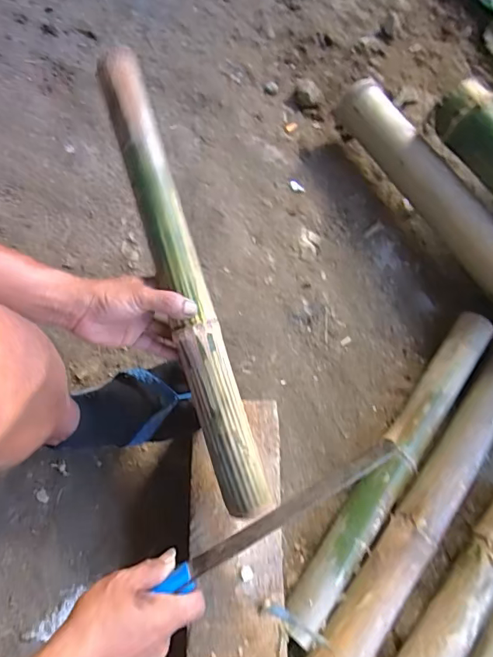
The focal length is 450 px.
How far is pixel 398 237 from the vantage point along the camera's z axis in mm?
815

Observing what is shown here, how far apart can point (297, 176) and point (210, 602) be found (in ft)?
2.140

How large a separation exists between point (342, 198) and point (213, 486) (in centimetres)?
54.7

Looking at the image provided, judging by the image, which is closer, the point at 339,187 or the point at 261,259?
the point at 261,259

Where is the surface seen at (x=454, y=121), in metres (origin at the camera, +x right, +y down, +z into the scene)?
(0.307, -0.321, 0.707)

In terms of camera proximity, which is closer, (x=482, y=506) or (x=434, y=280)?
(x=482, y=506)

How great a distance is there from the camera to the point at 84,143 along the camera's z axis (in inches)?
29.07

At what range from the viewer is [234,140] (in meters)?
0.801

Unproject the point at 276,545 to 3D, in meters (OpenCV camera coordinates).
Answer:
(0.026, 0.242, 0.544)

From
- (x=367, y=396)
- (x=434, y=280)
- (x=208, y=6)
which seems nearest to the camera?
(x=367, y=396)

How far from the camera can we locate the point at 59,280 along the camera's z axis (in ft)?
1.316

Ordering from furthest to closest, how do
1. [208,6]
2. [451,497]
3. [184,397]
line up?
[208,6], [451,497], [184,397]

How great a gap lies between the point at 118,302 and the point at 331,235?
47.6 centimetres

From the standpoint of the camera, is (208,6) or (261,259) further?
(208,6)

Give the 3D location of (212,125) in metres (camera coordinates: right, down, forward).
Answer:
(-0.070, -0.391, 0.815)

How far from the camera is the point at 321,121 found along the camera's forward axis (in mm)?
883

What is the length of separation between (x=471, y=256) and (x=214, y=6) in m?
0.749

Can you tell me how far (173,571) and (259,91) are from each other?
0.831 m

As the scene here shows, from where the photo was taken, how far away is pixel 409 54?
95.5cm

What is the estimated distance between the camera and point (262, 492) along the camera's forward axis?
47.7 centimetres

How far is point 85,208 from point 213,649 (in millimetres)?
623

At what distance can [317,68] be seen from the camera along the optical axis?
0.916 meters

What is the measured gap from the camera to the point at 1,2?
780mm
